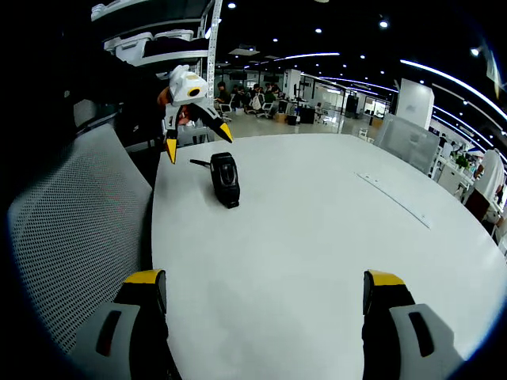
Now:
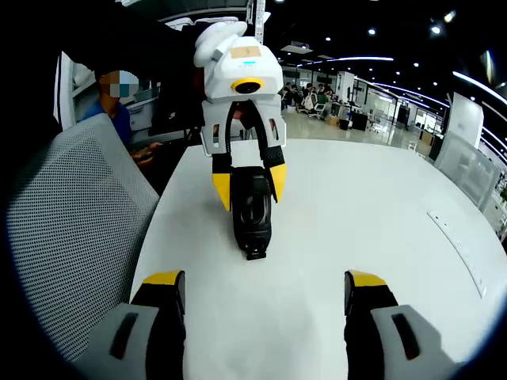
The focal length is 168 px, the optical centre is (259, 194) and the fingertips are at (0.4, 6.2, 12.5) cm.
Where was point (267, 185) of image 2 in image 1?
[233, 165]
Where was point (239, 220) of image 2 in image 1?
[219, 182]
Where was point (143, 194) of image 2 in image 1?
[141, 187]
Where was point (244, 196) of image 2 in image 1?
[221, 165]
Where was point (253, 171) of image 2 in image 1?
[224, 154]
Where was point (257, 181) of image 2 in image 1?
[228, 158]
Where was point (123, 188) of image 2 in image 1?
[124, 183]
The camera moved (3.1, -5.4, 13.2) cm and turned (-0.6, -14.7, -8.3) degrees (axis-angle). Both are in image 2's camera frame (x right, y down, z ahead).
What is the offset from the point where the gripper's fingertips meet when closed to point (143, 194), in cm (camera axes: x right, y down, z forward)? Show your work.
Same point in image 1: (141, 187)
Lens distortion: too large to triangulate
Depth by eye ≈ 25.5 cm
Right of the camera ≈ -21.1 cm
Down from the camera ≈ 0.0 cm
From the fingertips = (right, down, depth) - fingertips = (-21.1, 0.0, 25.5) - (0.4, 6.2, 12.5) = (-21.5, -6.2, 13.0) cm
Between the fingers? no
